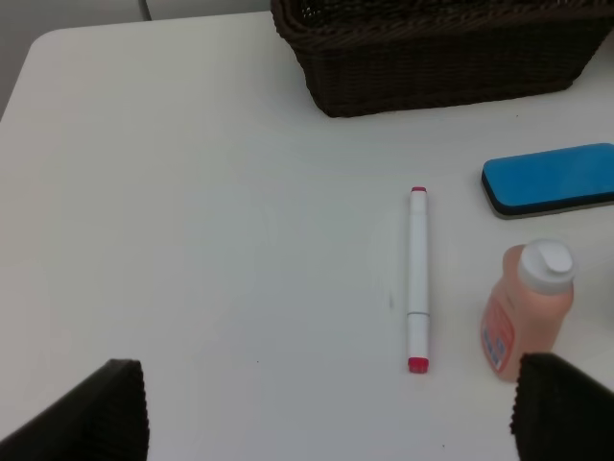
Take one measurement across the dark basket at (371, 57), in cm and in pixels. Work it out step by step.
Actual size ≈ 24.8 cm
Edge pixels: (297, 58), (590, 58)
Size in pixels = 590 − 297 = 293 px
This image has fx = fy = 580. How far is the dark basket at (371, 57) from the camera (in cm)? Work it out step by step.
Distance from the camera = focal length × actual size ÷ size in pixels = 580 × 24.8 ÷ 293 = 49.1 cm
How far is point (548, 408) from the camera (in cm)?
10.6
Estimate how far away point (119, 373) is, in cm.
11.1
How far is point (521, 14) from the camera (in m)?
0.438
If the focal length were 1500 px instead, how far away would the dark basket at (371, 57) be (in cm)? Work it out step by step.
Distance from the camera = focal length × actual size ÷ size in pixels = 1500 × 24.8 ÷ 293 = 127.0 cm
